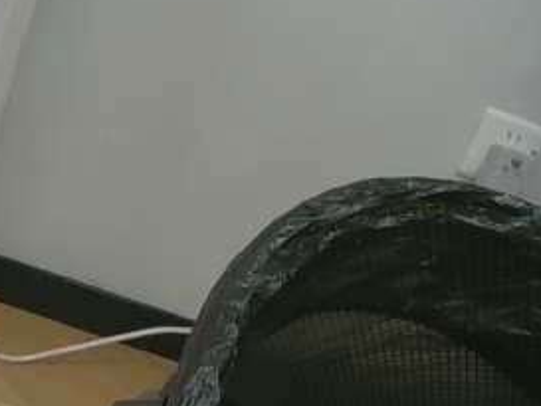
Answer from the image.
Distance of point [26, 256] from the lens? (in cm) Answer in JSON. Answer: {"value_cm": 95.1}
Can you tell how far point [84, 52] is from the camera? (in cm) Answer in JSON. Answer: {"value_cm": 89.9}
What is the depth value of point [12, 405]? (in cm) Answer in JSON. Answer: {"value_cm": 75.5}
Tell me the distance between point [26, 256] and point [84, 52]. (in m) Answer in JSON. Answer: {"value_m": 0.265}
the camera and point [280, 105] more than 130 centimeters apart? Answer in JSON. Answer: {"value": false}
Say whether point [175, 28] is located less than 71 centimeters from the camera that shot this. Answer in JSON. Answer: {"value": false}
